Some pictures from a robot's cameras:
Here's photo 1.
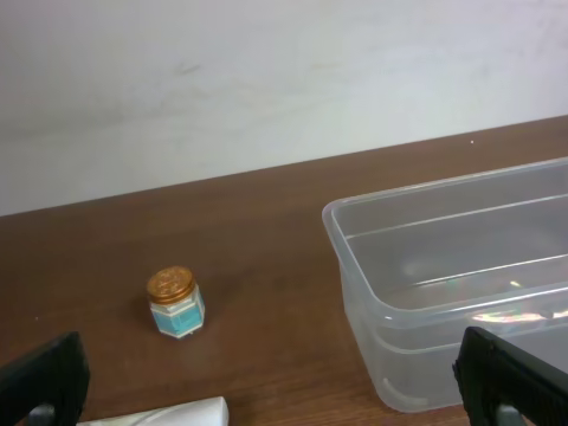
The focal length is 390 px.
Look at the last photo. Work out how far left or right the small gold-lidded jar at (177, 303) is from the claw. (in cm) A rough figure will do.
That's 8cm left.
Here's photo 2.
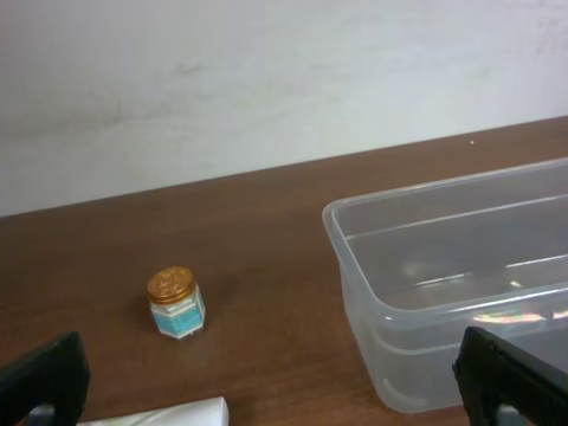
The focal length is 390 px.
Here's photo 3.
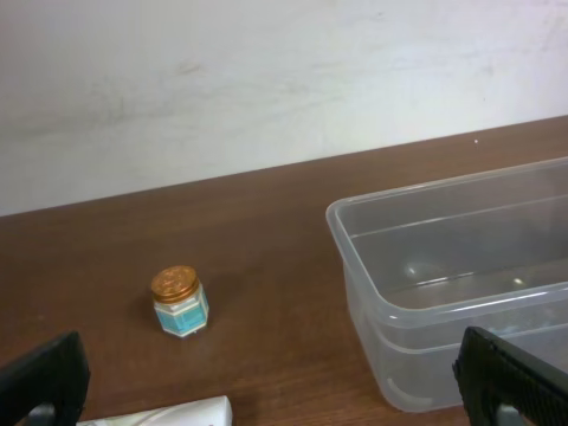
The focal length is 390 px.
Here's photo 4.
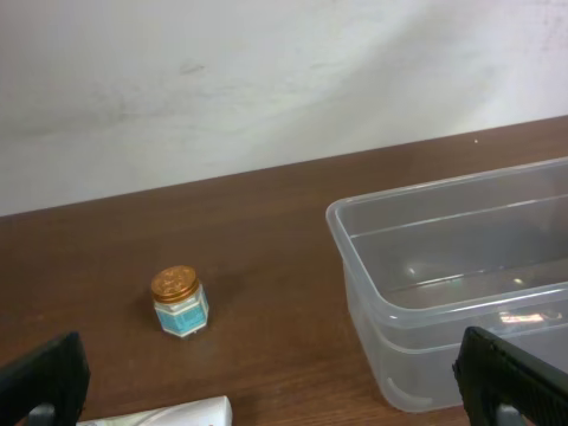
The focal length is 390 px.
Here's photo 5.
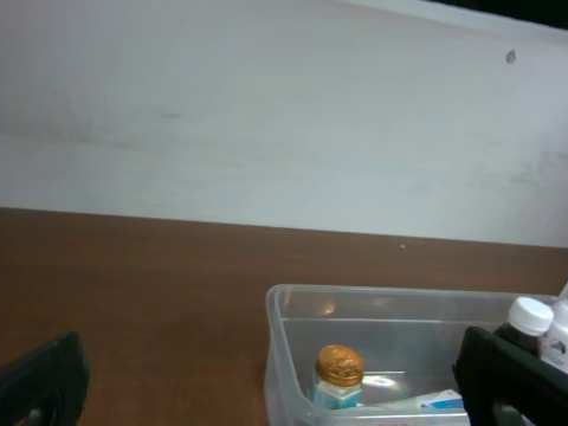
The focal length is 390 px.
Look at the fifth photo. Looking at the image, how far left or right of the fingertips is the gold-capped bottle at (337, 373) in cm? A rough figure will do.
5cm right to line up with the gold-capped bottle at (337, 373).
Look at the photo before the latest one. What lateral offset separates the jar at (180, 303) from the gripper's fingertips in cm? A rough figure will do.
Looks like 8cm left.
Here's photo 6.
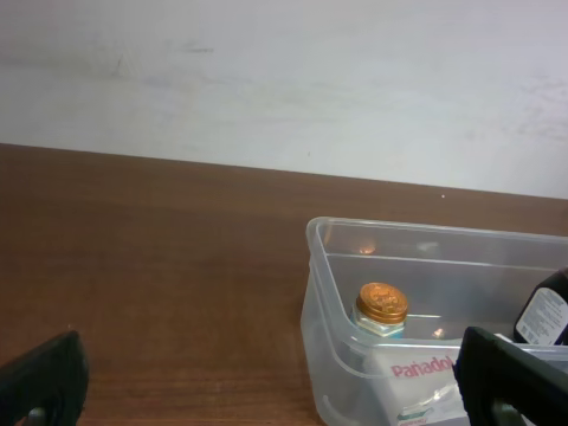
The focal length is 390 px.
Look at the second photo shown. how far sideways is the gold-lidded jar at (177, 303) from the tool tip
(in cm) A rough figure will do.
It comes to 8cm left.
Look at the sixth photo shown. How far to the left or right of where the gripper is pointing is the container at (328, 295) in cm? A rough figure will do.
Approximately 3cm right.
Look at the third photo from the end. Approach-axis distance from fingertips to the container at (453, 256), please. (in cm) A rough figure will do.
It's 22cm.
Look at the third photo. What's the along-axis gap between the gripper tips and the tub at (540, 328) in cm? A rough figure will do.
About 9cm.
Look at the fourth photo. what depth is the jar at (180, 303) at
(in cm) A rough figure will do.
31cm or so.
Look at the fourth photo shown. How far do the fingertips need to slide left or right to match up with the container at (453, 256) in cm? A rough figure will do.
I'd say 16cm right.
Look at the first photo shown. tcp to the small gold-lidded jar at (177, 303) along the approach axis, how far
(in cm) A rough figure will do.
Approx. 18cm.
